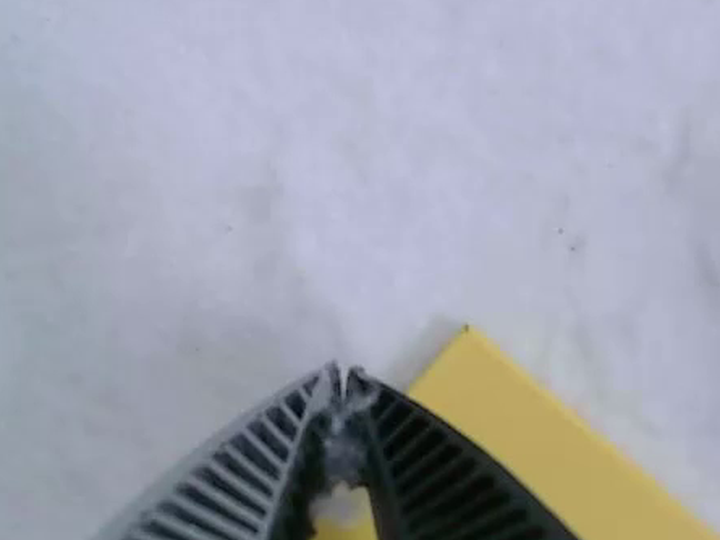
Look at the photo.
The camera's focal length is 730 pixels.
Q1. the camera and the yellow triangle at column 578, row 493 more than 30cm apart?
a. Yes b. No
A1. b.

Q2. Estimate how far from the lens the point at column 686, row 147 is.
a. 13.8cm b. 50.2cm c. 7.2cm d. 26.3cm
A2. a.

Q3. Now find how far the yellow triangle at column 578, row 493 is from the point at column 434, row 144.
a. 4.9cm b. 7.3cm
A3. b.

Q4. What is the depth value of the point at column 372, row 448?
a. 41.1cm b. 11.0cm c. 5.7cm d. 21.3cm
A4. b.

